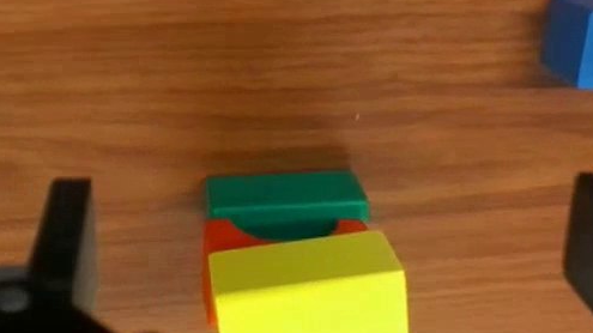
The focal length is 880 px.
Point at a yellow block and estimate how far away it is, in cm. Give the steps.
Pixel: (307, 292)
Opposite edges: (217, 312), (405, 287)
Apparent size = √((405 − 217)² + (312 − 287)²) = 190 px
True size ≈ 6.0 cm
Distance = focal length × true size ÷ apparent size = 880 × 6.0 ÷ 190 = 27.8 cm
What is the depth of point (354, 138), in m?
0.354
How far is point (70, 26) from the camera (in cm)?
33.4
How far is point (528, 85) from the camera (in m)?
0.350
